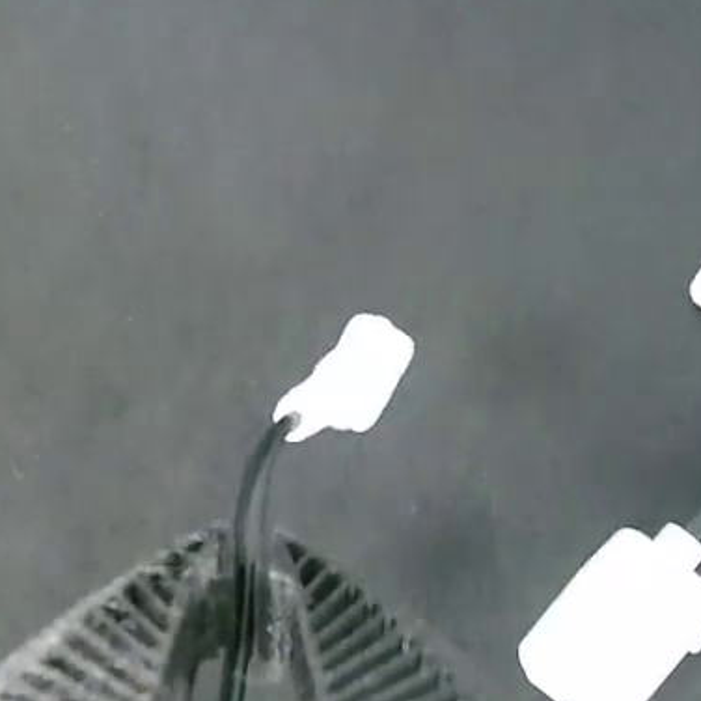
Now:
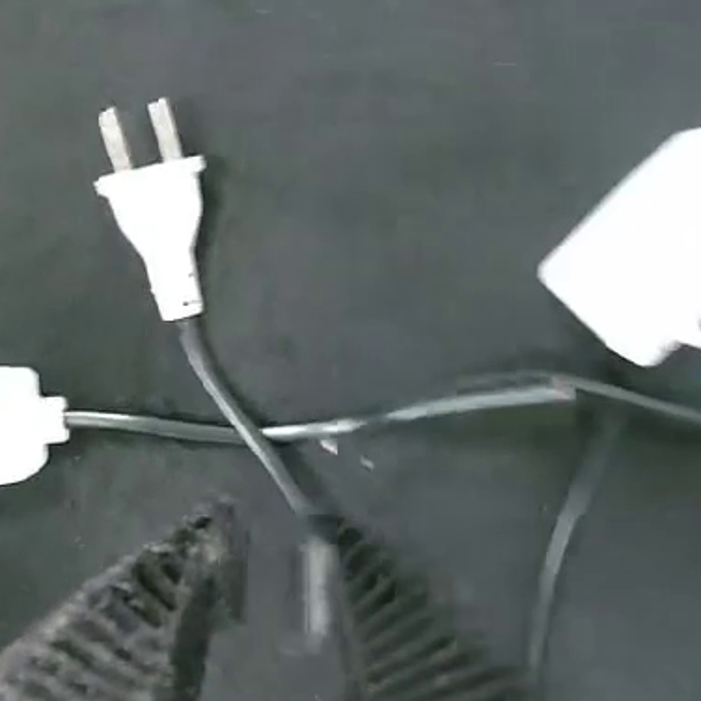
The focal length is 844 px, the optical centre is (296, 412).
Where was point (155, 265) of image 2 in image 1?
hidden
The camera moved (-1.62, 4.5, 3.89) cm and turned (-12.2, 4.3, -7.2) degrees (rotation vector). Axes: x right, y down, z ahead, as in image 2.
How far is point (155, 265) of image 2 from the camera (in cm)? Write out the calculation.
In image 1: hidden, so can't triangulate
Depth ≈ 21.9 cm
